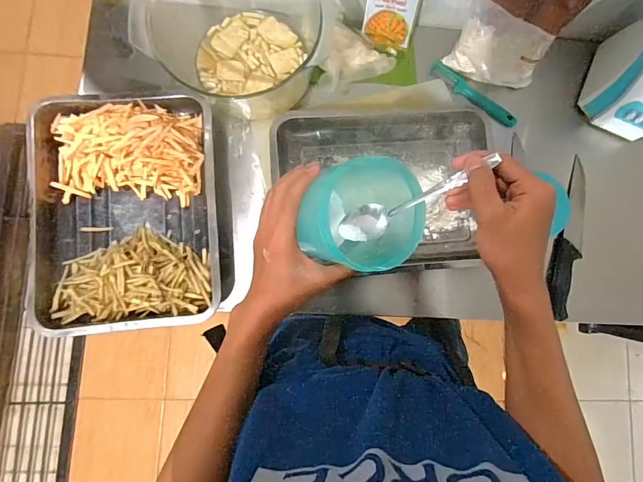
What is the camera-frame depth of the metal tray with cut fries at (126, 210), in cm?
58.0
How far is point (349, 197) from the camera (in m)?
0.37
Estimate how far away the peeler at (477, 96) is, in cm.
66.5
